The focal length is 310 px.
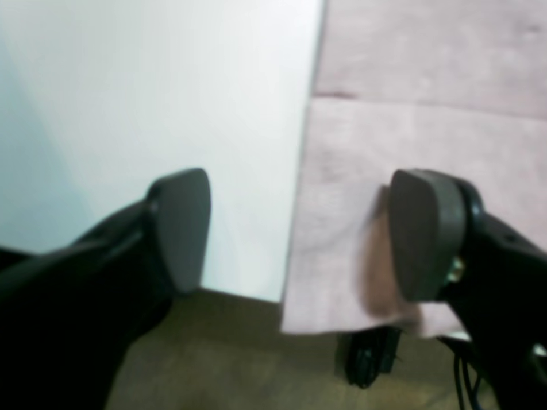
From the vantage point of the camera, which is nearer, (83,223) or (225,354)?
(83,223)

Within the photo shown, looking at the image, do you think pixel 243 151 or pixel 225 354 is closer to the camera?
pixel 243 151

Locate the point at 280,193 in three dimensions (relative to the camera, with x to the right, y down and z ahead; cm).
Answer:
(0.3, -0.4, 11.4)

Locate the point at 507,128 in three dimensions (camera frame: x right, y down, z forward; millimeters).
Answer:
(91, -30, 113)

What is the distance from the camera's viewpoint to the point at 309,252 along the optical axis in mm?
117

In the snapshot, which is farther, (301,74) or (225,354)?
(225,354)

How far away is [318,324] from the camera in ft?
0.392

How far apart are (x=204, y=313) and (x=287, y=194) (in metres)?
0.778

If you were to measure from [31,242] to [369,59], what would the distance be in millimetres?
139

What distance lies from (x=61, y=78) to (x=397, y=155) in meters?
0.121

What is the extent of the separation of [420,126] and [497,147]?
0.032 meters

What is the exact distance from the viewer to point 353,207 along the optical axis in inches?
4.49

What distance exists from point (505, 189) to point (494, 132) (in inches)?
0.90

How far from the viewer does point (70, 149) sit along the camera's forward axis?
116 mm

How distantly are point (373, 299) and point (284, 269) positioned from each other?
1.45 inches

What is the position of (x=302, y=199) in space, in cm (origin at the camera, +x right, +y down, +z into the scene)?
(1.1, -0.2, 11.4)

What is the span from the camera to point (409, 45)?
0.363 ft

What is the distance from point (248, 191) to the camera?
11.5 cm

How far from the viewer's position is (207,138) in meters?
0.113

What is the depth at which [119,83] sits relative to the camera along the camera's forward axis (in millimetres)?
112

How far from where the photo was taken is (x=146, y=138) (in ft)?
0.373
